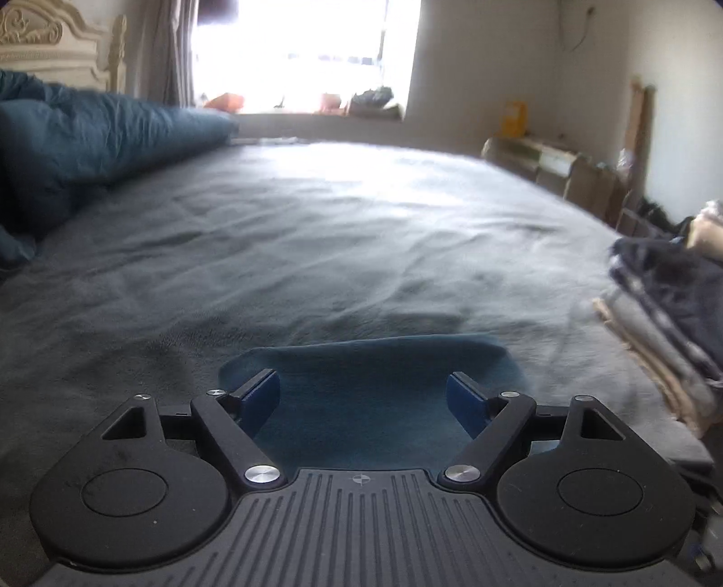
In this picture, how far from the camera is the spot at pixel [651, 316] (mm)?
Estimated at 272 mm.
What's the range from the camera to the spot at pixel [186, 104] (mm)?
Somewhere near 1602 mm.
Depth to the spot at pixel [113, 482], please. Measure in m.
Maybe 0.047 m.
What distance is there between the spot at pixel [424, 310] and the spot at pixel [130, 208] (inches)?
Straight line: 25.0 in.
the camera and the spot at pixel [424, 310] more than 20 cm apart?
yes
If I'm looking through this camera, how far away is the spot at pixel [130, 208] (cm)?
Roughly 57.8 cm.
